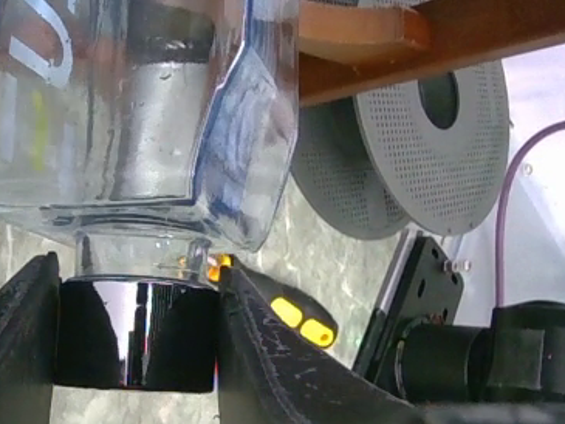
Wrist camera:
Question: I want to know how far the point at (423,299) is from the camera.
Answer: 21.3 inches

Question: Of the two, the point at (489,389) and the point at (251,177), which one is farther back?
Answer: The point at (489,389)

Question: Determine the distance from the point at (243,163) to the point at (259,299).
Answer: 1.2 inches

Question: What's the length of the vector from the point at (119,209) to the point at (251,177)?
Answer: 1.1 inches

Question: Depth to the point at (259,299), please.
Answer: 4.7 inches

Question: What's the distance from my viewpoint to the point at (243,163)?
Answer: 5.3 inches

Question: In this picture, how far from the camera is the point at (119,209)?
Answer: 4.9 inches

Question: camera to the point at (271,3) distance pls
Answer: 5.4 inches

